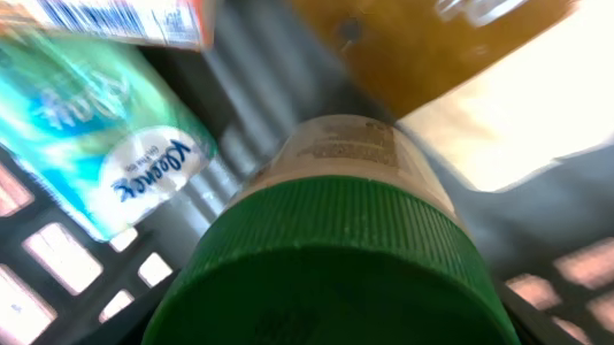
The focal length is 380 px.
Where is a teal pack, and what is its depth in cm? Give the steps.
Position in the image: (69, 99)
Opposite edges: (22, 165), (137, 51)
Size in pixels = √((137 − 22)² + (165 − 51)²) = 162 px
Real size ≈ 5.2 cm
Distance from the camera = focal length × real size ÷ size in pixels = 380 × 5.2 ÷ 162 = 12.2 cm
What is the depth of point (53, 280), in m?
0.125
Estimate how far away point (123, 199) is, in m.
0.129
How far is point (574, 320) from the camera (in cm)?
13.6
